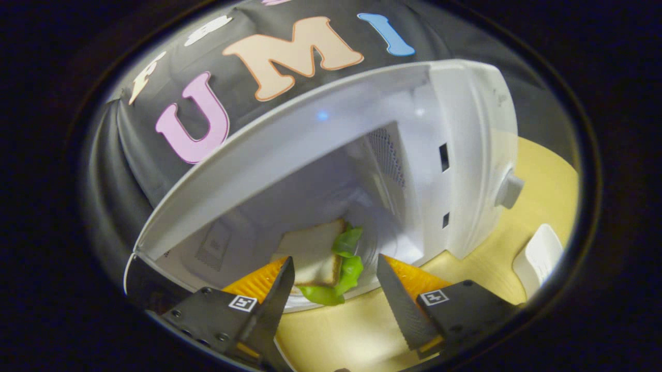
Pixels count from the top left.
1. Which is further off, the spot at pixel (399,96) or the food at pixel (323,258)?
The food at pixel (323,258).
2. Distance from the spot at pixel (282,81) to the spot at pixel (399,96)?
44.3 centimetres.
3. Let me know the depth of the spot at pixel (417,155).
9.6 centimetres.
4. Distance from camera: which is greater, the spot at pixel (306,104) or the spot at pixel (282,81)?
The spot at pixel (282,81).
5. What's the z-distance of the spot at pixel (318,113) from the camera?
6.7 centimetres.
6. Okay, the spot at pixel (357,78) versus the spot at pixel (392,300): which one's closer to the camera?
The spot at pixel (357,78).
